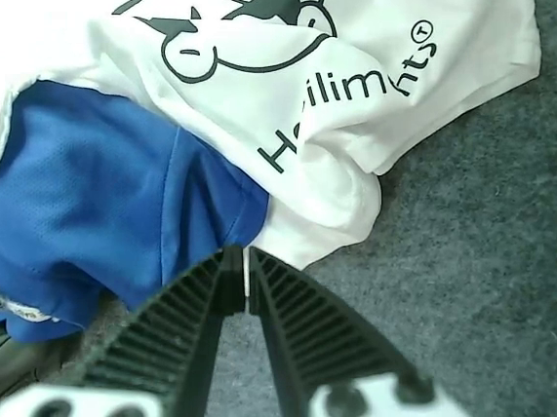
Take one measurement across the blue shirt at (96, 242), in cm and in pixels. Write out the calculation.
Physical size ≈ 12.3 cm
Edge pixels: (46, 339), (162, 116)
Size in pixels = √((162 - 46)² + (339 - 116)²) = 251 px
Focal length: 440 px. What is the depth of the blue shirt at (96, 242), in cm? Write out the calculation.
Depth = focal length · physical size / size in pixels = 440 · 12.3 / 251 = 21.6 cm
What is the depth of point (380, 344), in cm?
8.9
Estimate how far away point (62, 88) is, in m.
0.193
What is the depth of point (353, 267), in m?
0.251
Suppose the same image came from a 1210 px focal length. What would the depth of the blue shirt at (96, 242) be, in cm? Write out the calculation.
Depth = focal length · physical size / size in pixels = 1210 · 12.3 / 251 = 59.3 cm
